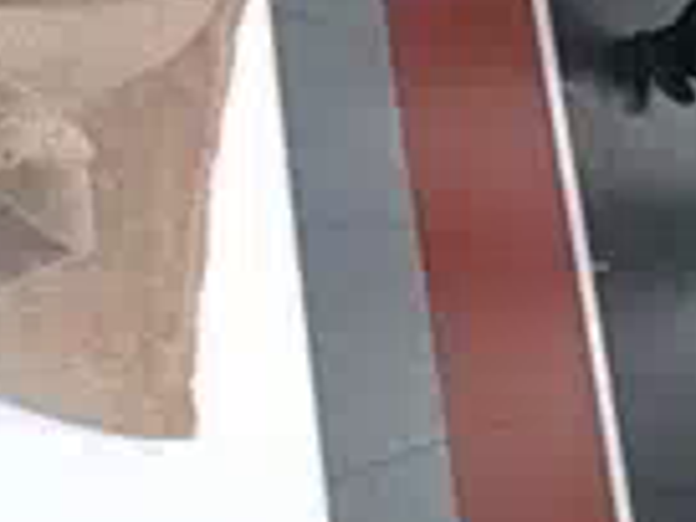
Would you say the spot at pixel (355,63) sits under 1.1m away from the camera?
no

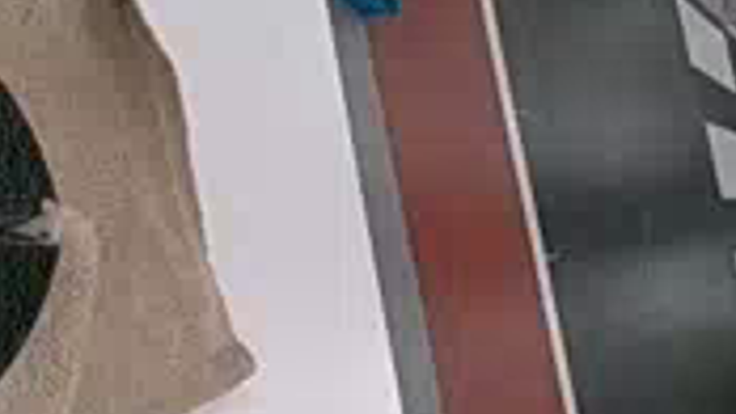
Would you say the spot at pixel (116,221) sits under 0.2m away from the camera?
no

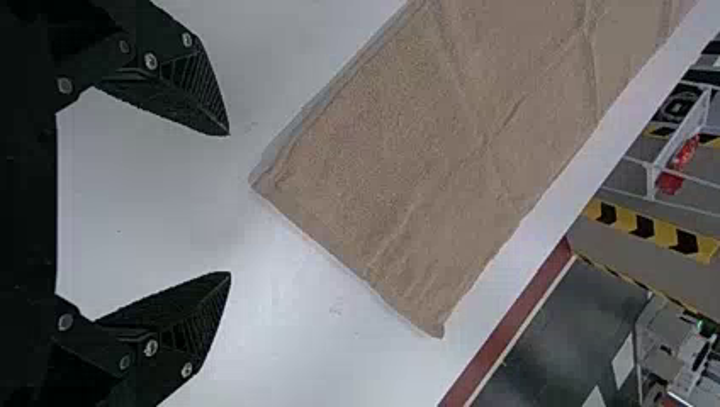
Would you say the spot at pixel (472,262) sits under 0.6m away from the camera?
yes

